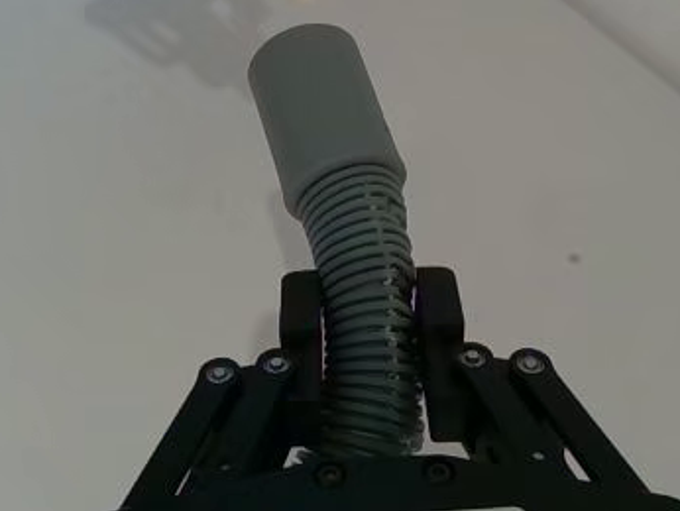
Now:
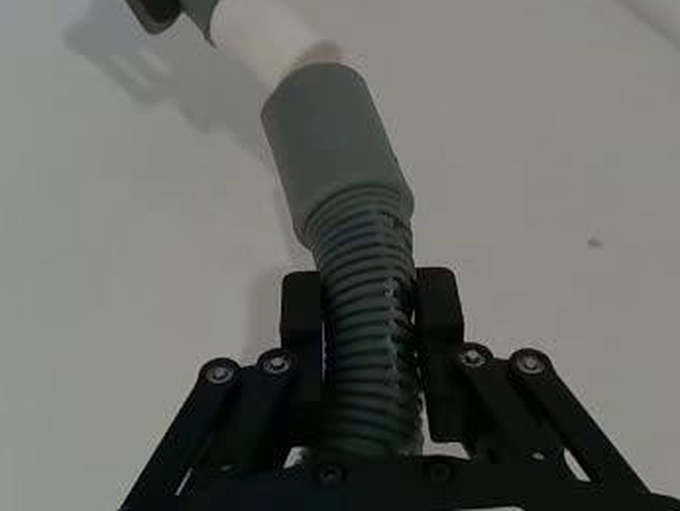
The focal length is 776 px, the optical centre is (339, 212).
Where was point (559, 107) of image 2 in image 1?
[546, 133]
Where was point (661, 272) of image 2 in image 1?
[649, 289]
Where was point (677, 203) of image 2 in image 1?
[663, 223]
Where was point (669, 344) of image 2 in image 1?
[658, 359]
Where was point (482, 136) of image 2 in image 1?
[472, 161]
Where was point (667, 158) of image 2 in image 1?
[652, 180]
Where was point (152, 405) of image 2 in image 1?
[151, 419]
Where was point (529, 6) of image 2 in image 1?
[516, 40]
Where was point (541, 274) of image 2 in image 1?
[530, 291]
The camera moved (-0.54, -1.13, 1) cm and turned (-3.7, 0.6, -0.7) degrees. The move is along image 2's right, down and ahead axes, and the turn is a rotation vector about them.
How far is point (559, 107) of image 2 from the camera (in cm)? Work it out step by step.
Same point in image 1: (546, 133)
Lens distortion: small
With the camera's turn undone = (546, 133) rotated by (3.7, -0.6, 0.7) degrees = (540, 85)
Parallax in y = 85 - 107 = -22 px
Pixels from centre = 85 - 212 = -127 px
Depth = (focal length * move down - pixels from centre * move ahead) / parallax = (776 * (-1.13) - (-127) * 1) / (-22) = (-876.88 - (-127)) / (-22) = -749.88 / (-22) = 34.1 cm
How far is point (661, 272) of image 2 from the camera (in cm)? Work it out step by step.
Same point in image 1: (649, 289)
Lens distortion: small
With the camera's turn undone = (649, 289) rotated by (3.7, -0.6, 0.7) degrees = (638, 242)
Parallax in y = 242 - 272 = -30 px
Pixels from centre = 242 - 212 = 30 px
Depth = (focal length * move down - pixels from centre * move ahead) / parallax = (776 * (-1.13) - 30 * 1) / (-30) = (-876.88 - 30) / (-30) = -906.88 / (-30) = 30.2 cm
